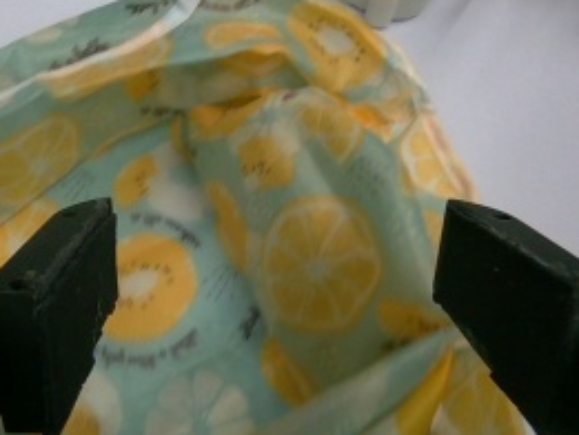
In this image, the depth of the spot at pixel (32, 12) is roughly 26.3 cm.
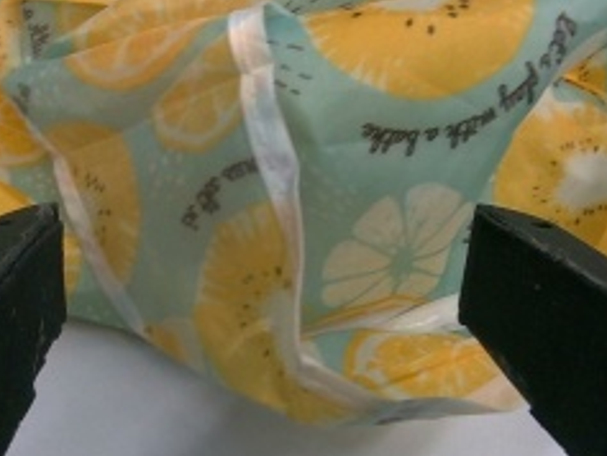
In this image, the depth of the spot at pixel (259, 390) is roughly 11.2 cm.
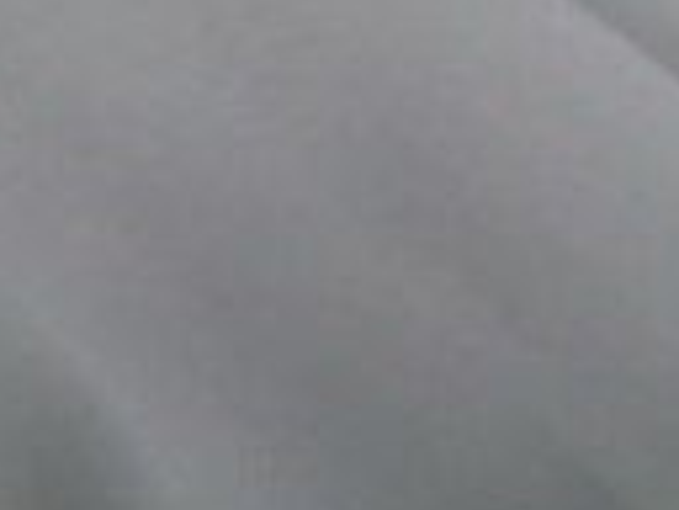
In this image, the depth of the spot at pixel (267, 146) is roughly 14.7 cm.
